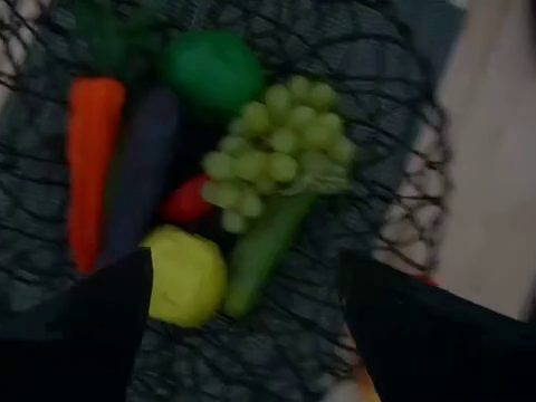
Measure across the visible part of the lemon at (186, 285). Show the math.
Physical span: about 6.6 cm
Opposite edges: (181, 230), (191, 327)
Apparent span = sqrt((191 - 181)^2 + (327 - 230)^2) = 98 px
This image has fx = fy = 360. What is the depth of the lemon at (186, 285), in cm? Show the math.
Distance from the camera = focal length * physical span / apparent span = 360 * 6.6 / 98 = 24.2 cm
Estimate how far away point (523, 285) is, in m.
0.369
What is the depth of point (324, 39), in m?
0.329
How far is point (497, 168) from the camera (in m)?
0.362
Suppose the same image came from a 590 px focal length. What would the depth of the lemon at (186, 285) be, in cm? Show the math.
Distance from the camera = focal length * physical span / apparent span = 590 * 6.6 / 98 = 39.7 cm
